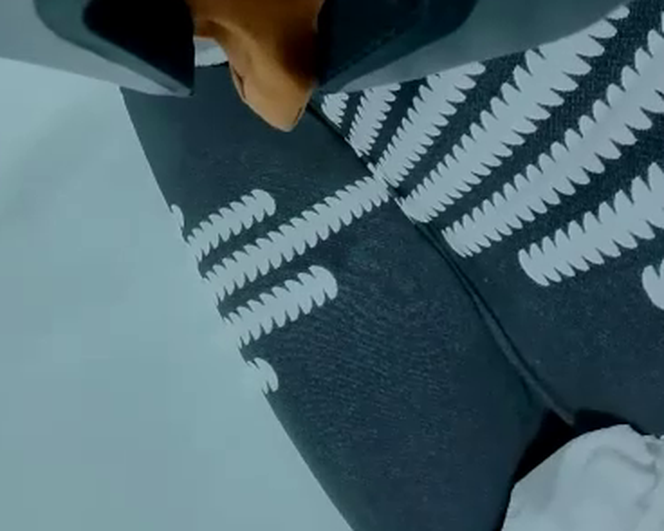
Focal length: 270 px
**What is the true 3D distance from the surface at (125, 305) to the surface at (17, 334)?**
Estimated: 220 millimeters.

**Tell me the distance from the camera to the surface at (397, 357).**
It's about 327 millimeters away.

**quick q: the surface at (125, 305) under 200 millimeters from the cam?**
Nope

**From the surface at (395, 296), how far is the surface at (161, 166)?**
Roughly 426 millimeters.

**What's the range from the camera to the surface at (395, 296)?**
Estimated at 343 millimeters.

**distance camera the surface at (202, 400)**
Looks like 338 millimeters.

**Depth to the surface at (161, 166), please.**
Roughly 386 millimeters.

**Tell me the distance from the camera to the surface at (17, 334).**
About 261 millimeters.

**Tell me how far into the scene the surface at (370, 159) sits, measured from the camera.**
I'd say 385 millimeters.

